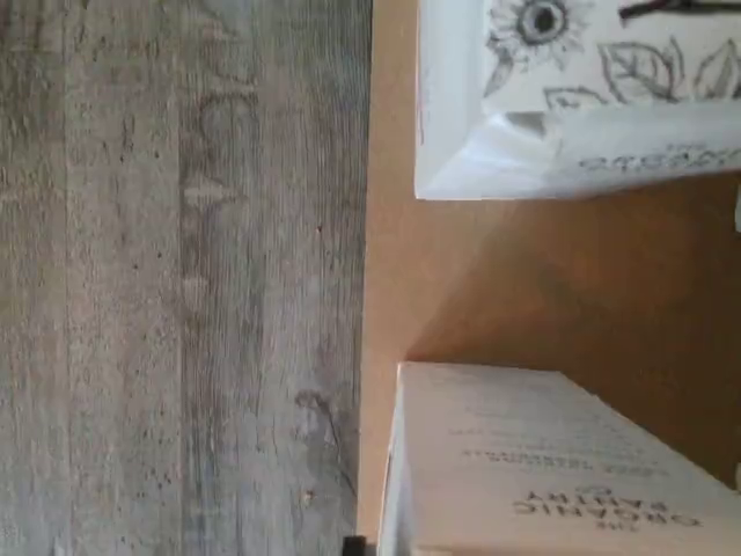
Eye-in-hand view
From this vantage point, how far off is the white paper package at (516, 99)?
9.5 centimetres
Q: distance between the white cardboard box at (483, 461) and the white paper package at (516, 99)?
7.6 centimetres
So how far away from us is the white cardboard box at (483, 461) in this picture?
14.2 centimetres
